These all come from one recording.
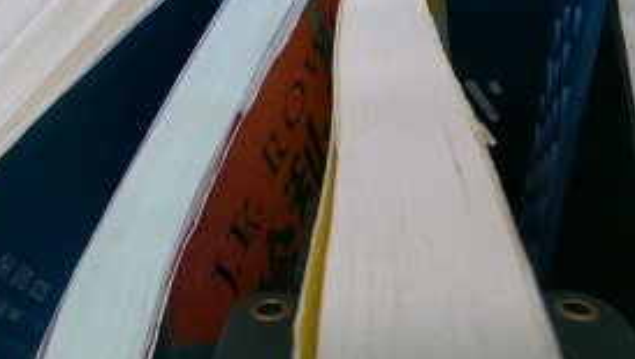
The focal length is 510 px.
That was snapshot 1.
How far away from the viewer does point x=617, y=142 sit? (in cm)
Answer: 11.9
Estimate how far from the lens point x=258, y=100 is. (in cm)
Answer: 9.1
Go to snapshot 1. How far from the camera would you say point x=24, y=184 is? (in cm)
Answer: 10.9
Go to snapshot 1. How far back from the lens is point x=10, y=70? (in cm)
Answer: 12.1
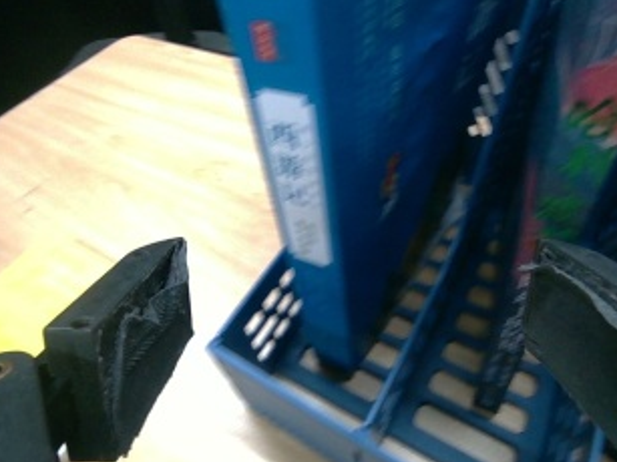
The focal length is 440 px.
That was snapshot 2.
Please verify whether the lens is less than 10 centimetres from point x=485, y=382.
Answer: No.
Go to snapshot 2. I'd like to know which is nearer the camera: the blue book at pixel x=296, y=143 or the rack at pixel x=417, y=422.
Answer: blue book
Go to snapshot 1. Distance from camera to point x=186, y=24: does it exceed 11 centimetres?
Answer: Yes.
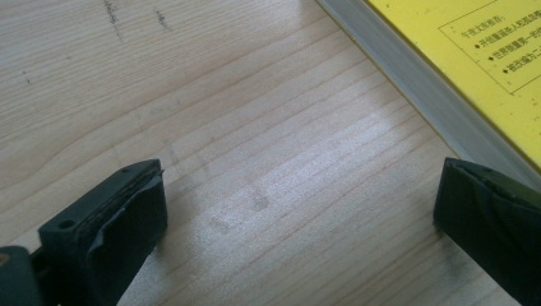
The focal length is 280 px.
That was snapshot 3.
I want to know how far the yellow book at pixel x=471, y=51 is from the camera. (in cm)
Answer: 9.9
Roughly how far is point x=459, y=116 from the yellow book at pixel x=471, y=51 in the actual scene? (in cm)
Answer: 2.4
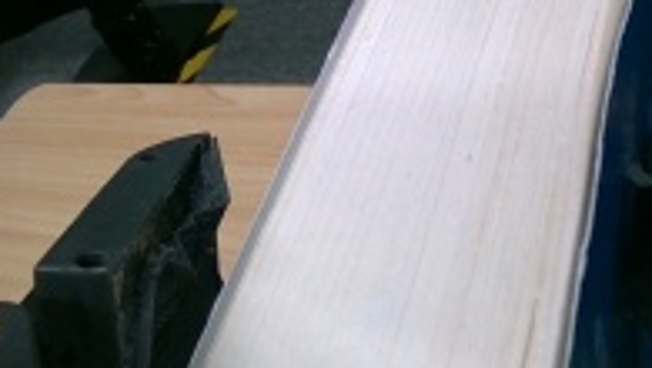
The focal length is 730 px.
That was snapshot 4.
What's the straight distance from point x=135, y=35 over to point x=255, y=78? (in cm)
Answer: 31.3
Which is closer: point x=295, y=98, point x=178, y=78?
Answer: point x=295, y=98
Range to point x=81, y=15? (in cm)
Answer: 185.8
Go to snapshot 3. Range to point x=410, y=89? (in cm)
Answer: 11.3
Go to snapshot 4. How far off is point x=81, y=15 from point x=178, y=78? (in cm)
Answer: 44.8
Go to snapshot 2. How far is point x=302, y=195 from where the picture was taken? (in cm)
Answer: 15.9
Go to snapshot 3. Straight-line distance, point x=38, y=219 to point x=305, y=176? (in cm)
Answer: 9.8
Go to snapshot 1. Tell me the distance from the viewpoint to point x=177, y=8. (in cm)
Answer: 13.2
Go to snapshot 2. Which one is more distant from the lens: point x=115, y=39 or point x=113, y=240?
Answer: point x=115, y=39
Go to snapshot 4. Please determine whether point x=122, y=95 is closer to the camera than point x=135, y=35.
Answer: Yes.
